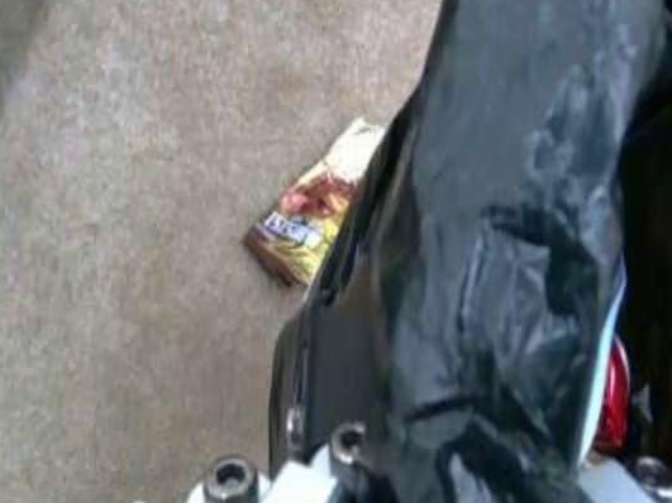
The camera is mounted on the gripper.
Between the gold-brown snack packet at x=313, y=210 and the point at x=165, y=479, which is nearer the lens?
The point at x=165, y=479 is closest.
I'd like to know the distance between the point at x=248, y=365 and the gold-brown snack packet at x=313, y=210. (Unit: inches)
approx 5.2 inches
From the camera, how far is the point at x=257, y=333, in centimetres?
Maybe 55.5 centimetres.
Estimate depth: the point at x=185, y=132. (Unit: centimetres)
60.3 centimetres or so.
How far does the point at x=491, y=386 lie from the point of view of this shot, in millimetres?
Estimated at 75 millimetres.
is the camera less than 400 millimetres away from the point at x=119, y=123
no
